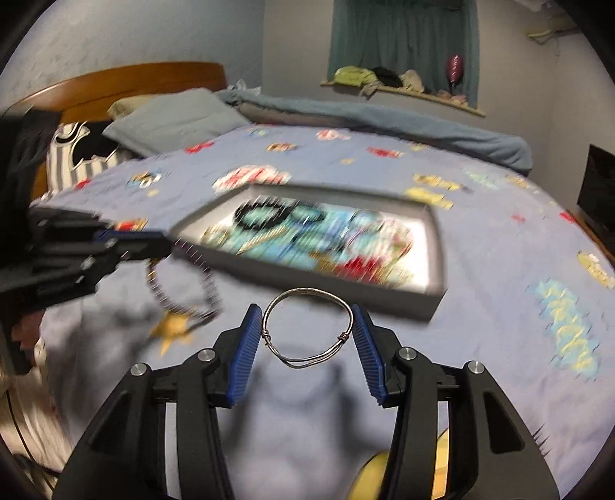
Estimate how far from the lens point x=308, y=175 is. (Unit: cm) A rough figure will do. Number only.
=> 49
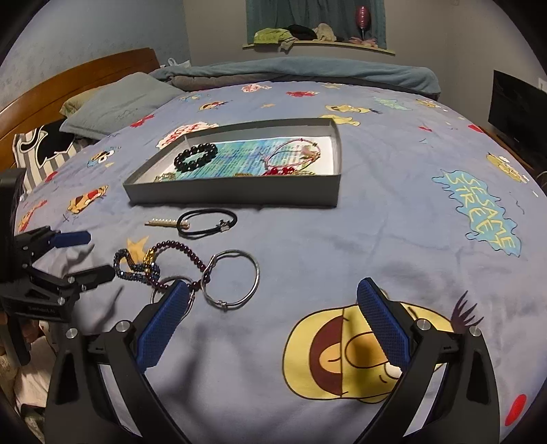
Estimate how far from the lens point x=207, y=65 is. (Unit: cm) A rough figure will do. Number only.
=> 184
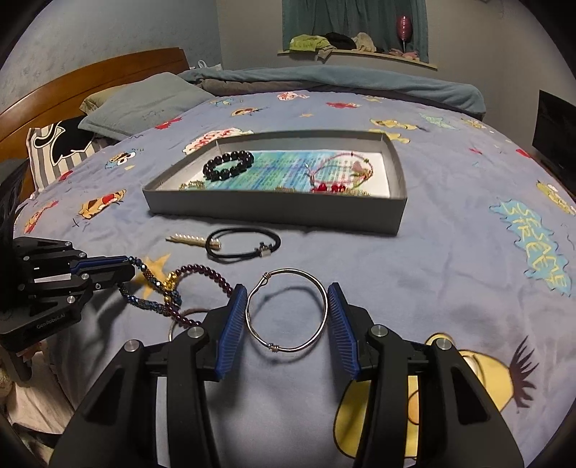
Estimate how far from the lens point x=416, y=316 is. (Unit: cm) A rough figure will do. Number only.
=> 11
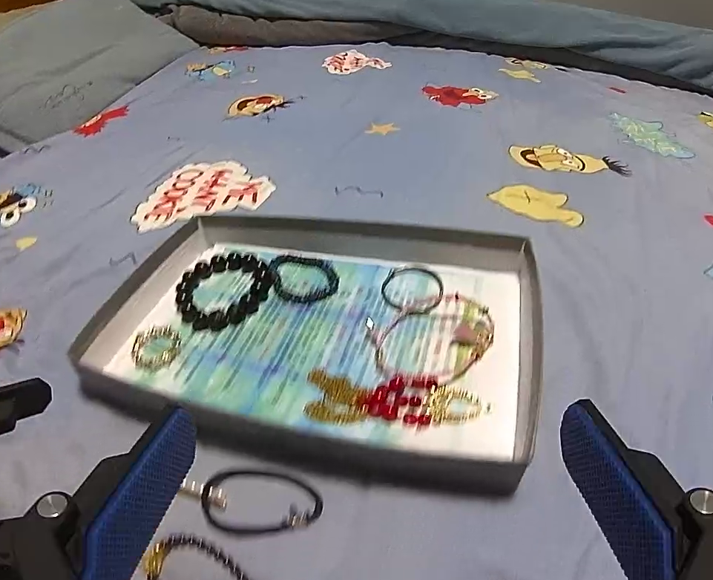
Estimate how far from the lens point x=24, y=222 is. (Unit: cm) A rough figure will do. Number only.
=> 46
